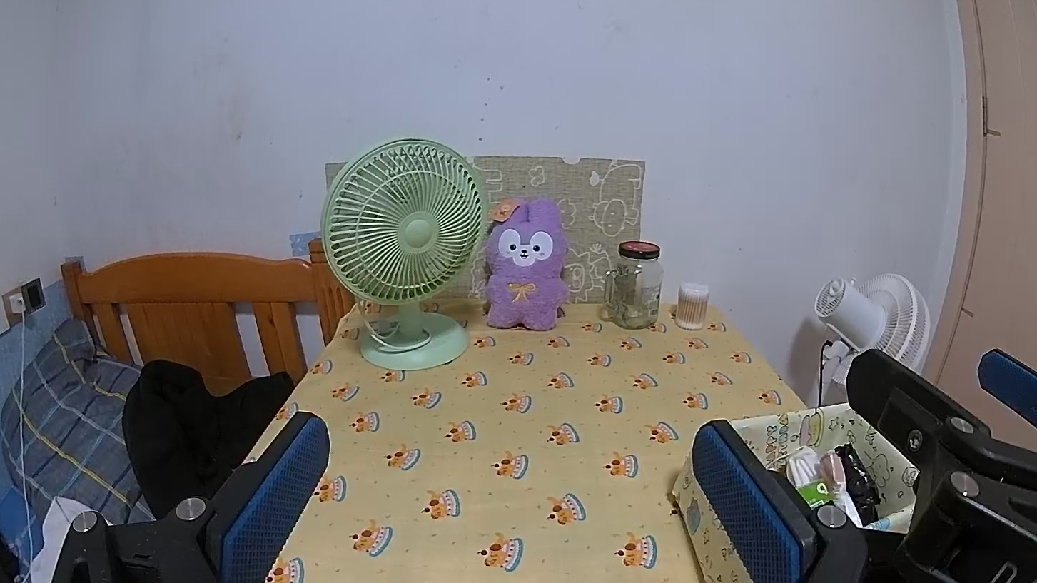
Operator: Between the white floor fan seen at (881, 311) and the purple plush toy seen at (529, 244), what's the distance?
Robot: 76.0 centimeters.
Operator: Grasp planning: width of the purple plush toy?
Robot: 12.7 centimeters.
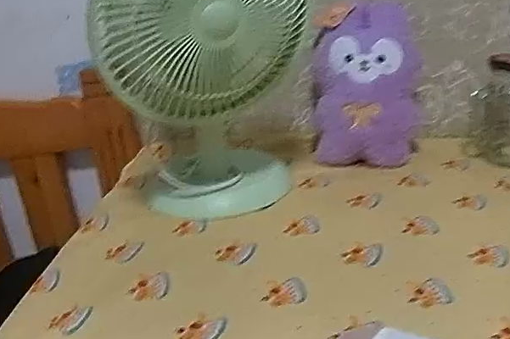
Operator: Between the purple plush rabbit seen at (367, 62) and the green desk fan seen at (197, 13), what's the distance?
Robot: 27.0 centimeters.
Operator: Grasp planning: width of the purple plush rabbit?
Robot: 12.5 centimeters.
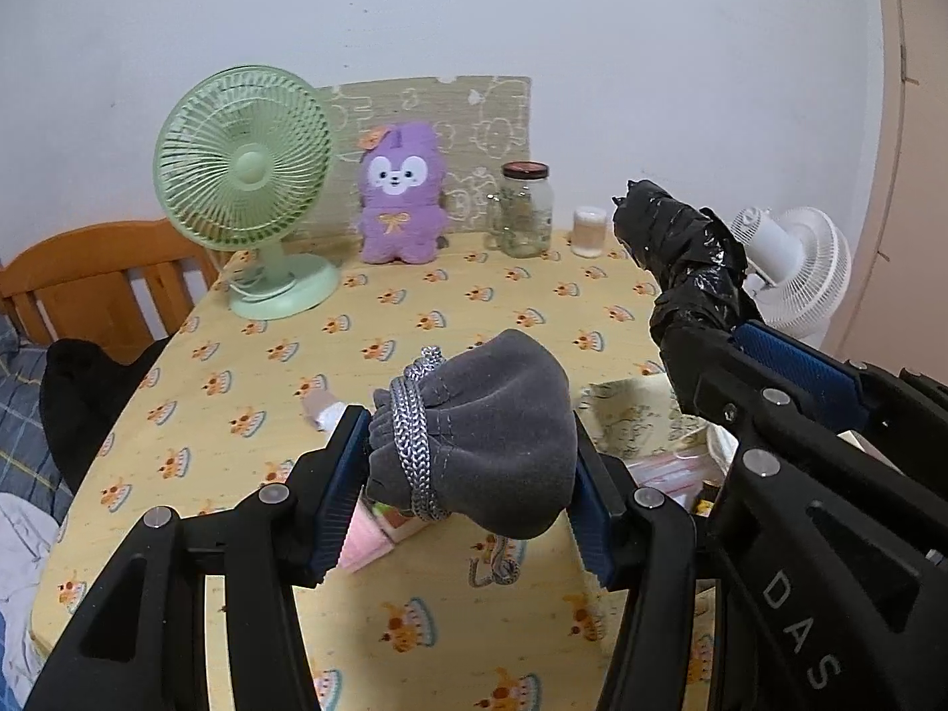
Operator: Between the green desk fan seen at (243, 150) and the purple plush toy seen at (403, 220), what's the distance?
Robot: 27.6 centimeters.
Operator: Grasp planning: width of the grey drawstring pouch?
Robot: 5.0 centimeters.
